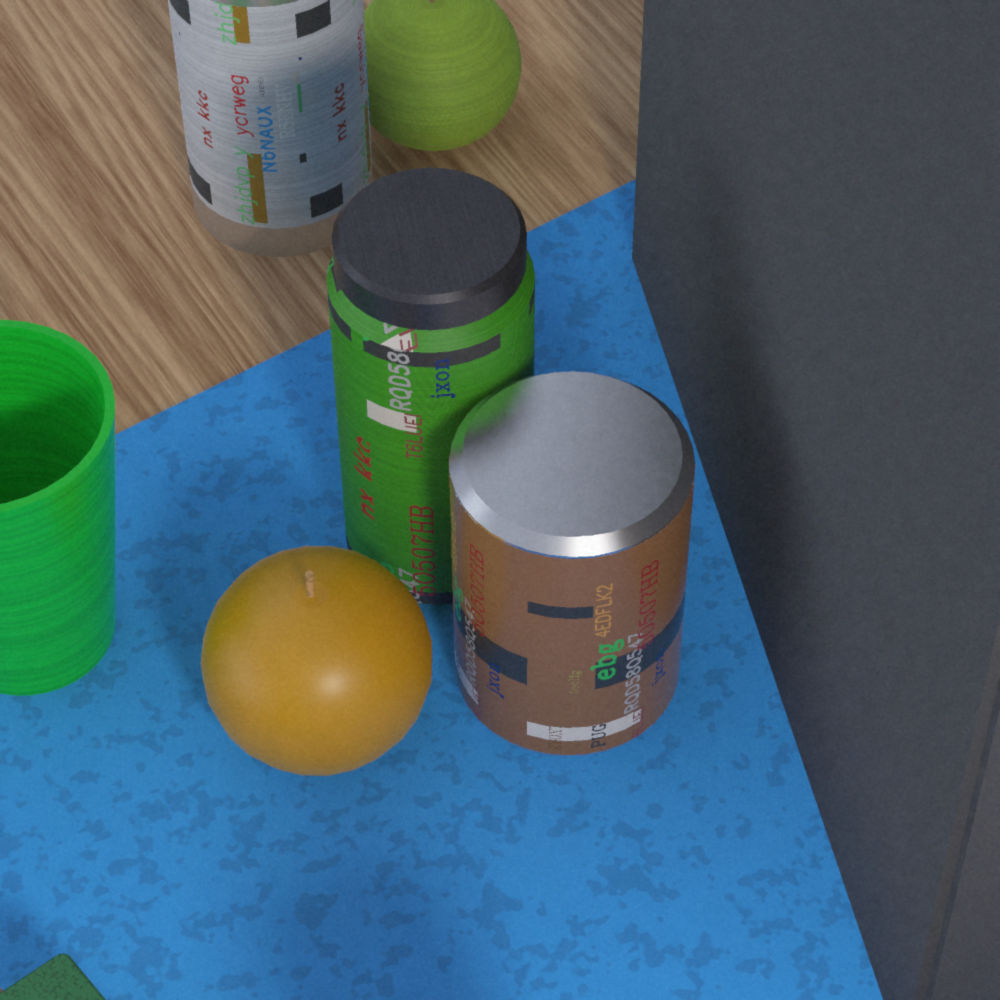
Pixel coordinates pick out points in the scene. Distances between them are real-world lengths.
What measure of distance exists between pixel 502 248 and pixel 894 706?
0.599 feet

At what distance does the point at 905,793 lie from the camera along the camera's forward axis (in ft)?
2.434

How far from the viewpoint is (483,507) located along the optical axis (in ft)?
2.587

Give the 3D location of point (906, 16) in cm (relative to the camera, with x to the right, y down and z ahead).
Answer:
(9.6, -11.4, 63.0)

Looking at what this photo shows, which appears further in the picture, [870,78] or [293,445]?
[293,445]

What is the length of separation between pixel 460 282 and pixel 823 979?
9.34 inches

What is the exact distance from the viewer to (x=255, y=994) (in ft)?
2.649

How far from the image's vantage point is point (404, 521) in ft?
2.838

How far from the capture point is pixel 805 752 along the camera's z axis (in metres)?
0.855

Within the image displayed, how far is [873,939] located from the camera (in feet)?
2.641

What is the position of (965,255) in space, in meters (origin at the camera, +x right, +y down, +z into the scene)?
(0.107, -0.056, 0.615)

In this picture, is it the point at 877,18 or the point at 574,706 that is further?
the point at 574,706

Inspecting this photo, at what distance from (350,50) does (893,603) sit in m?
0.343

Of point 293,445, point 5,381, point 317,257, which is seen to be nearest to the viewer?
point 5,381

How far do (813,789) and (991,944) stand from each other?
0.117 m

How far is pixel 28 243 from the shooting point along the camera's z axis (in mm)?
1019

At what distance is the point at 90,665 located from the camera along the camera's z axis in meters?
0.884
